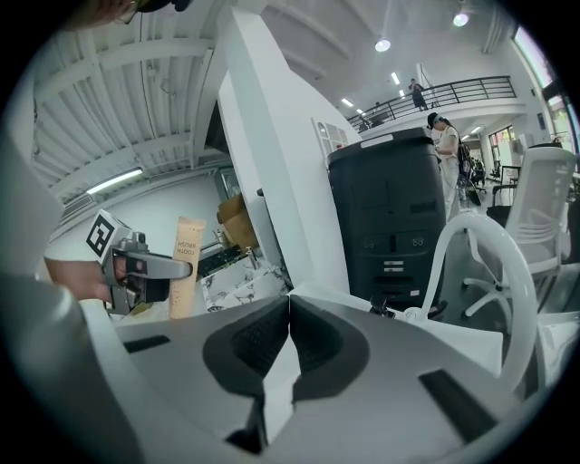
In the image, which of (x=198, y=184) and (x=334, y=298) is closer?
(x=334, y=298)

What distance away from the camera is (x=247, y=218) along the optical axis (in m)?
1.55

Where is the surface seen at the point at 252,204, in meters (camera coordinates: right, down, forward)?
(-0.387, -0.270, 1.376)

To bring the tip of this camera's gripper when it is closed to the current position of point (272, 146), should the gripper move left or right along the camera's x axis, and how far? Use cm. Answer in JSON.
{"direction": "left", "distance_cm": 5.9}

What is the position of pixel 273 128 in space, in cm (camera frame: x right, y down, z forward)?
(-5.9, -36.9, 42.5)

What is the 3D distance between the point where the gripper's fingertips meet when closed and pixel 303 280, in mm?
581

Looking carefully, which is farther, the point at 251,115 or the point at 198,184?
the point at 198,184

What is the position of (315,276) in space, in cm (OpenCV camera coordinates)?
(11.2, 19.9, 56.3)

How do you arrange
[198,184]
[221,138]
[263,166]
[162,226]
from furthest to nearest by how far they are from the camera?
[198,184], [162,226], [221,138], [263,166]

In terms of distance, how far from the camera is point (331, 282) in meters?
0.63

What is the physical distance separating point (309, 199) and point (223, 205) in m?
1.15

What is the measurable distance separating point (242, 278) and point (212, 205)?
329.6 centimetres

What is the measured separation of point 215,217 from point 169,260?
4010 millimetres

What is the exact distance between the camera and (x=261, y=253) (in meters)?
1.64

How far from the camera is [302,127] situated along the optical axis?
509 mm

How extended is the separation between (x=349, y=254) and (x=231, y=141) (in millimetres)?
1501

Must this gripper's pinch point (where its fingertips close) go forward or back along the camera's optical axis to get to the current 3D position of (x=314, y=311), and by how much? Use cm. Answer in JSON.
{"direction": "back", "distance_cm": 2.3}

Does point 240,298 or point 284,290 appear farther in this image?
point 284,290

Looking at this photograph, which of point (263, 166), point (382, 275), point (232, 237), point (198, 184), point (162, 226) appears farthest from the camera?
point (198, 184)

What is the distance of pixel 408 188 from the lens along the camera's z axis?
1.478 ft

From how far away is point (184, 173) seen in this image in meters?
2.83

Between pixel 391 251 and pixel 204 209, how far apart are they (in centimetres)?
415.4

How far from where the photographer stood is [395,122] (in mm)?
3239

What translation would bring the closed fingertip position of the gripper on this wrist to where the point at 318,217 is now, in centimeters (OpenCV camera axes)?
(12.8, -10.5, 45.7)

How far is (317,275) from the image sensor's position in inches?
22.18

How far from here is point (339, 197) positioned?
2.127ft

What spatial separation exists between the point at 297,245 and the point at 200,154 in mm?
3101
